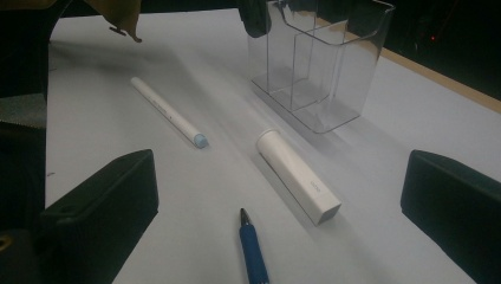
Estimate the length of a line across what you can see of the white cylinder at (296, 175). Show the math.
Actual span ≈ 2.4 cm
Edge pixels: (285, 185), (307, 166)
Apparent span = √((307 - 285)² + (185 - 166)²) = 29 px
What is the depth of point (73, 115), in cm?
26.6
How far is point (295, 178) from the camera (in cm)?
19.9
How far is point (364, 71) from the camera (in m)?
0.22
